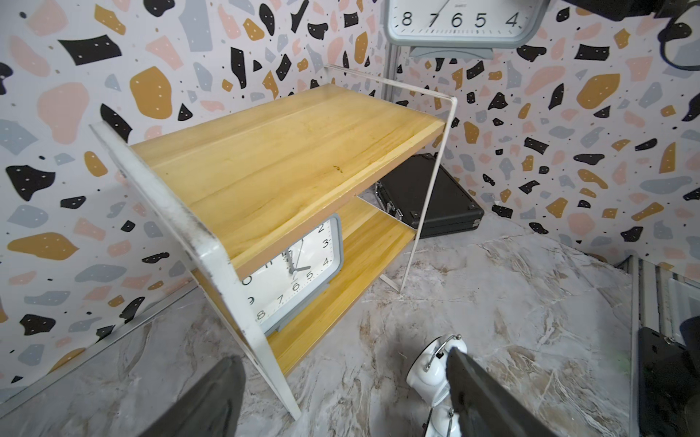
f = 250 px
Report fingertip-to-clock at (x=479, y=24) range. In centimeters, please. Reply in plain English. The gap from the gripper tips to the clock at (x=479, y=24) is around 31.0 cm.
